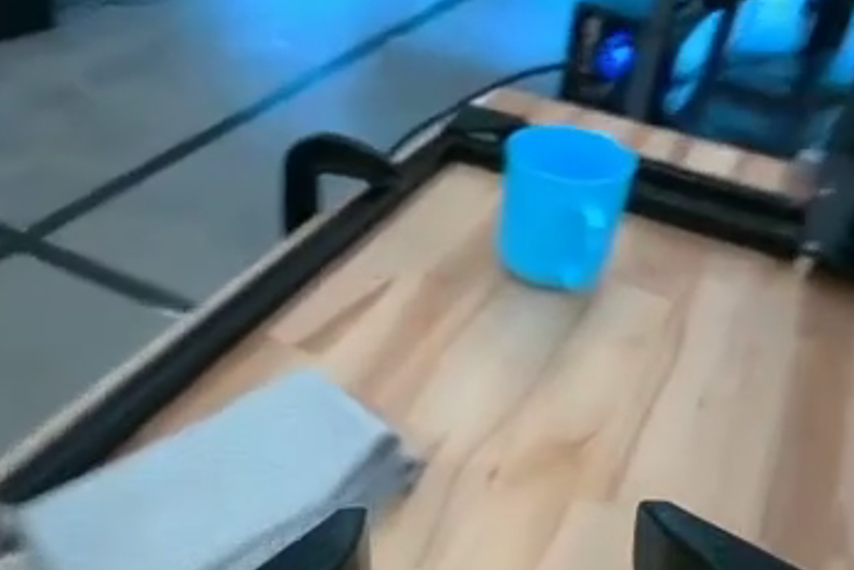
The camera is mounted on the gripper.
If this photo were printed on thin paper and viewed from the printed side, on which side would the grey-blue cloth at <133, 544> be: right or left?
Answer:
Left.
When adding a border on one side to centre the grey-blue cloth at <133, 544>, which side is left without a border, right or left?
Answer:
Right.
